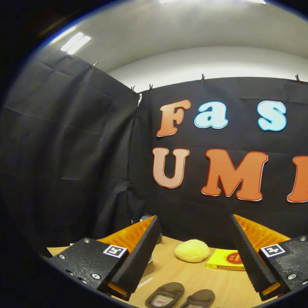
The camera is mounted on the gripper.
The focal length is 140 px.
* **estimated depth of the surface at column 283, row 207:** 446 millimetres
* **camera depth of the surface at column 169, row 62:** 1605 millimetres
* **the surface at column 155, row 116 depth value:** 1187 millimetres
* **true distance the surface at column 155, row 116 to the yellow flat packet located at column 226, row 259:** 1246 millimetres
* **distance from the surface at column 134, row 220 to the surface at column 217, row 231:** 725 millimetres
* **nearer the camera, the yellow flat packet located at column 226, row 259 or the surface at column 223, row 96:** the yellow flat packet located at column 226, row 259
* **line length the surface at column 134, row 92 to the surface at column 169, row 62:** 847 millimetres
